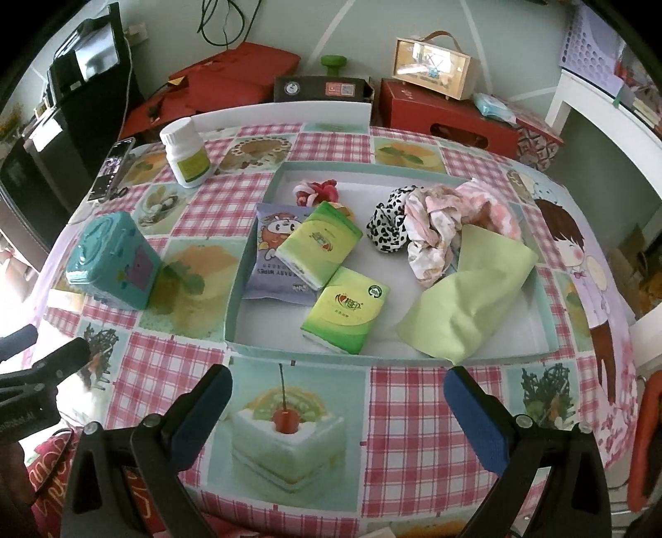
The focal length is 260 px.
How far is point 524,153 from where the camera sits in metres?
0.479

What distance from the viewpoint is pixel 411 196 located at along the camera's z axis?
0.666 ft

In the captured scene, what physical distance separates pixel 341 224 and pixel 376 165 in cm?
12.5

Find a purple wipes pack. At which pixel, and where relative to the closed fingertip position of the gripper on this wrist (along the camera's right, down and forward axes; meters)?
(271, 258), offset (-0.055, -0.065, 0.078)

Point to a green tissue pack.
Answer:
[346, 308]

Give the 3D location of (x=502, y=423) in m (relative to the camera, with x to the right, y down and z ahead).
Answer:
(0.054, 0.042, 0.060)

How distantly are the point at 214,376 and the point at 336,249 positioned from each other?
0.469ft

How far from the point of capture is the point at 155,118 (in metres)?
0.417

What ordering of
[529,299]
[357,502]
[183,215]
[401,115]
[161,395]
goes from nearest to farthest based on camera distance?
1. [357,502]
2. [161,395]
3. [529,299]
4. [183,215]
5. [401,115]

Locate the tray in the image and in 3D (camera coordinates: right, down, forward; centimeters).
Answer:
(331, 359), at (-0.3, 5.0, 18.5)

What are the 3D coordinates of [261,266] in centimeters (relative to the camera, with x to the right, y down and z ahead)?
(-6.1, -2.1, 20.4)

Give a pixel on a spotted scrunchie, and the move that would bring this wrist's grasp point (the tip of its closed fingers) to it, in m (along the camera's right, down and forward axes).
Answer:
(389, 228), offset (0.050, -0.098, 0.105)

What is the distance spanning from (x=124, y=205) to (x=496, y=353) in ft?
1.809

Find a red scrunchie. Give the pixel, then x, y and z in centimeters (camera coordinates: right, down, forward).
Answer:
(317, 191), at (-2.0, -10.9, 26.1)

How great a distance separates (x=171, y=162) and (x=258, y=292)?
250 mm

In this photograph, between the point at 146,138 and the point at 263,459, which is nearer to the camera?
the point at 263,459

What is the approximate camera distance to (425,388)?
182 mm

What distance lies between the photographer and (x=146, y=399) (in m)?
0.168

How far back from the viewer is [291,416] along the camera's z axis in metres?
0.172

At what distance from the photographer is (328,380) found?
187mm

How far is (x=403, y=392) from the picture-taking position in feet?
0.594

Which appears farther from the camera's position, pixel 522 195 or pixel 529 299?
pixel 522 195

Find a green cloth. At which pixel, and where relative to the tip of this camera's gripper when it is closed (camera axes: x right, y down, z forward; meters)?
(468, 306), offset (0.103, -0.025, 0.052)
